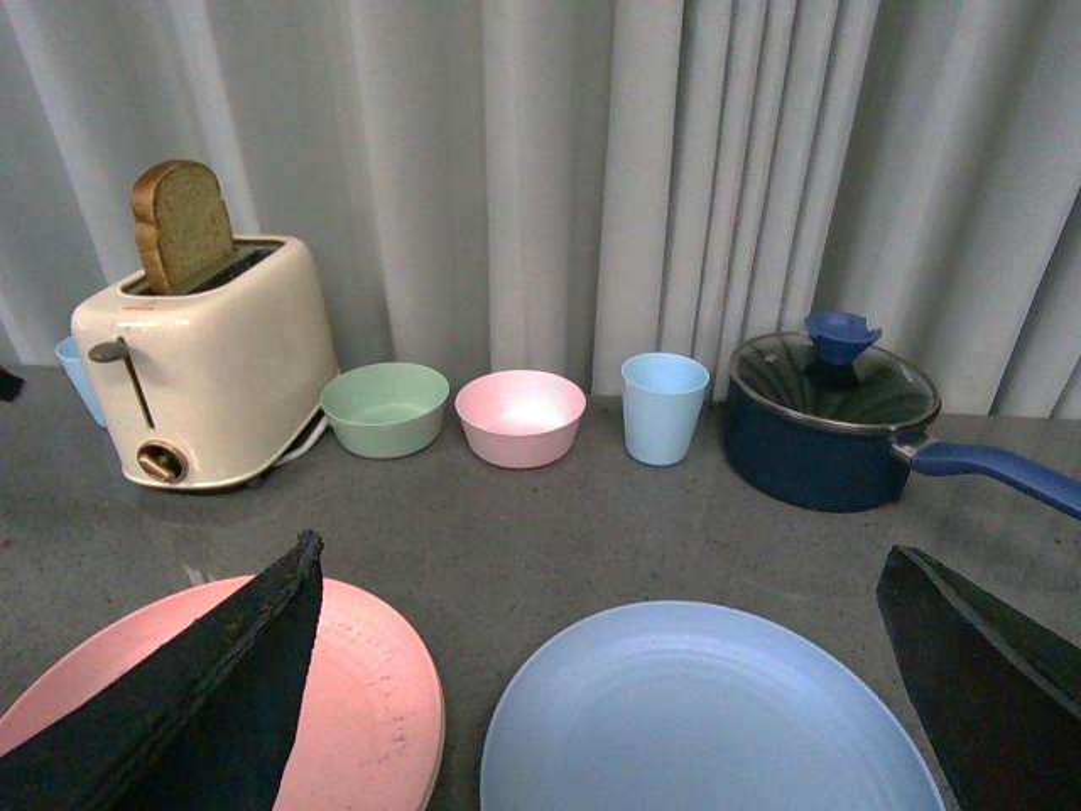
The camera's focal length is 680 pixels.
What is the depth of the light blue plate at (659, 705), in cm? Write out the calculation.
True size: about 20.9 cm
Edges: (497, 706), (885, 706)
Apparent size = 885 - 497 = 388 px
Distance = focal length * true size / apparent size = 680 * 20.9 / 388 = 36.6 cm
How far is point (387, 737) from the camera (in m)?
0.357
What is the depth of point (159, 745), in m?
0.063
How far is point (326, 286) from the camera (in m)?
0.699
